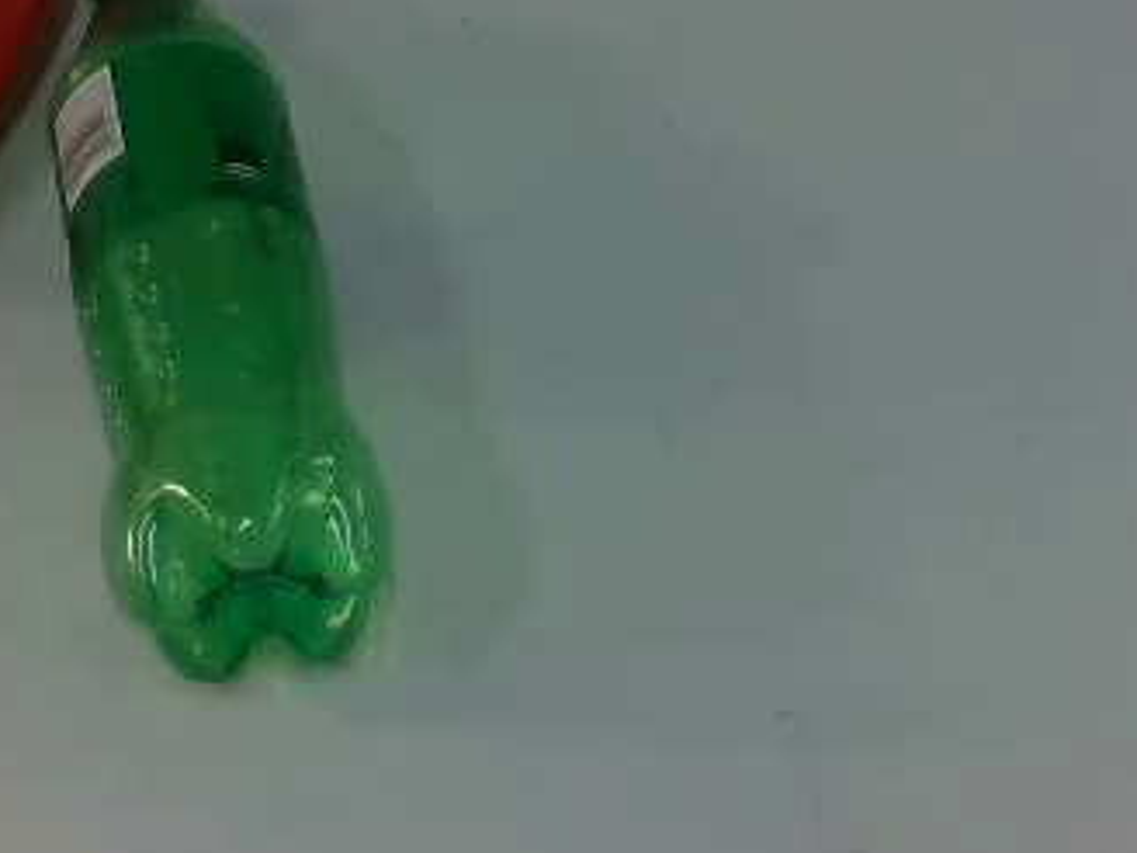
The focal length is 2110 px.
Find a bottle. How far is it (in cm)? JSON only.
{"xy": [244, 521], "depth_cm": 44.8}
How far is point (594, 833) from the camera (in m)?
0.45
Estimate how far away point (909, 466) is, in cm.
51.3
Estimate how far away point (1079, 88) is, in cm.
60.2
